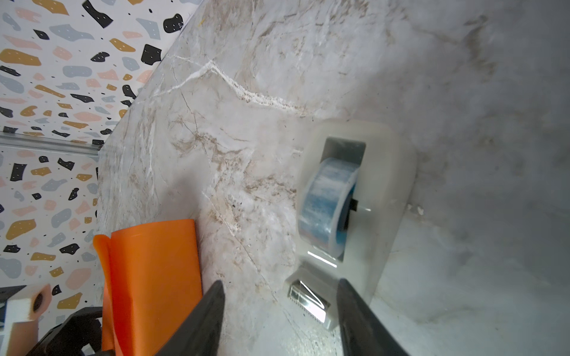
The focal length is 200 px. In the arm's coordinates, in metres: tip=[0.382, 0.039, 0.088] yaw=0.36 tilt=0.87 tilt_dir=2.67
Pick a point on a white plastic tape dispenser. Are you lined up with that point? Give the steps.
White plastic tape dispenser: pixel (357, 176)
Going straight down, the gripper lands at: (324, 269)
Error right in the image ≈ 0.031 m
Error up in the image ≈ 0.051 m
Image right, in the arm's axes = (cos(yaw), sin(yaw)) = (cos(0.36), sin(0.36)) = (0.936, 0.352)
Image up, in the arm's axes = (-sin(yaw), cos(yaw)) = (-0.352, 0.936)
Move = error right · image right + error up · image up = 0.031 · (0.936, 0.352) + 0.051 · (-0.352, 0.936) = (0.011, 0.059) m
Goal = tip + move = (0.382, 0.039) + (0.011, 0.059) = (0.393, 0.098) m
Distance to move = √(0.011² + 0.059²) = 0.060 m
Lined up (within 0.02 m)? 0.060 ≥ 0.02, so no
